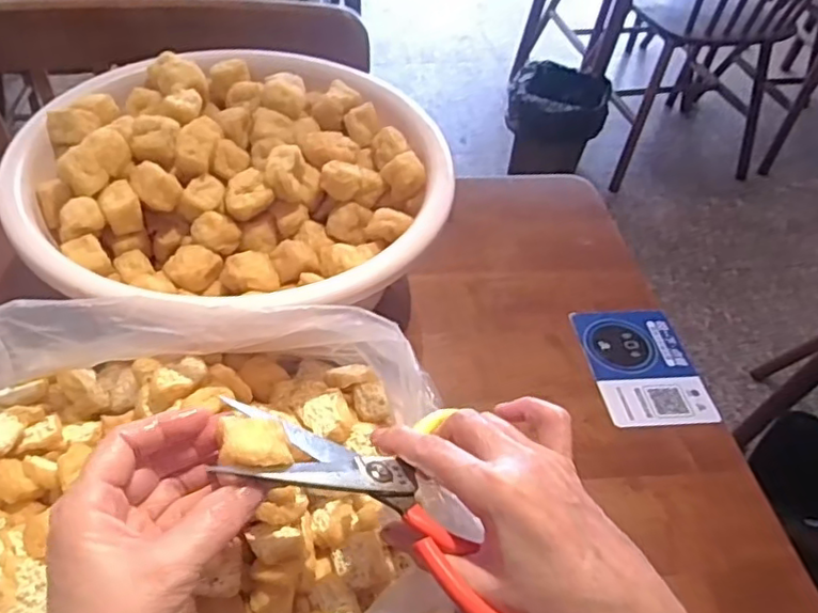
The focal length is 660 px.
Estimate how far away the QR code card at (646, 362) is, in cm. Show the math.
Endpoints: (571, 316), (720, 421)
Real size ≈ 15.4 cm
Size in pixels = √((720 − 571)² + (421 − 316)²) = 182 px
Distance from the camera = focal length × real size ÷ size in pixels = 660 × 15.4 ÷ 182 = 55.8 cm
